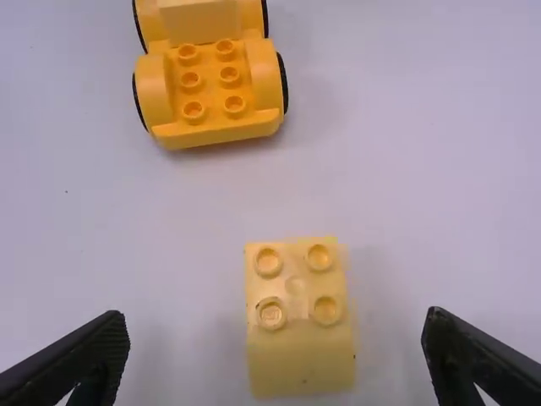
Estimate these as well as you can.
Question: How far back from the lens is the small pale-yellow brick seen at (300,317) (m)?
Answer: 0.096 m

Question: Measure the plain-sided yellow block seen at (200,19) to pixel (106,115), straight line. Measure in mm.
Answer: 64 mm

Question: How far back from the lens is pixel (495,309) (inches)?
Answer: 4.8 in

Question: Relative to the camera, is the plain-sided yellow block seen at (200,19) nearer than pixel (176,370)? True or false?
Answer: false

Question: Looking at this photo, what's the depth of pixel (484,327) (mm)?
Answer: 118 mm

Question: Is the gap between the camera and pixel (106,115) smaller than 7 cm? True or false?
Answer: false

